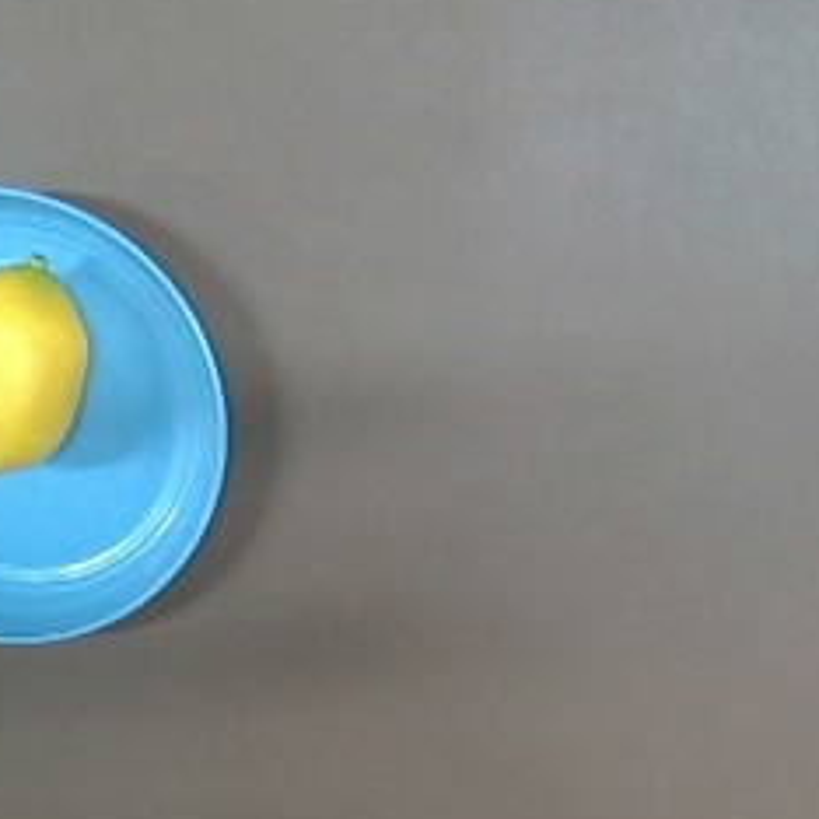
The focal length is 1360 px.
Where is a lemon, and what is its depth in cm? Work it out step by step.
Location: (8, 351)
Edges: (1, 267), (1, 470)
Size in pixels = 470 - 267 = 203 px
Physical size ≈ 8.3 cm
Depth = focal length * physical size / size in pixels = 1360 * 8.3 / 203 = 55.6 cm
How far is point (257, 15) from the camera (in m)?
0.575
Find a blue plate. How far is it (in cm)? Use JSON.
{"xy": [54, 551], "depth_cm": 61.5}
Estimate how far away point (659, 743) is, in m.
0.643
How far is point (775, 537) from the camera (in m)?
0.620
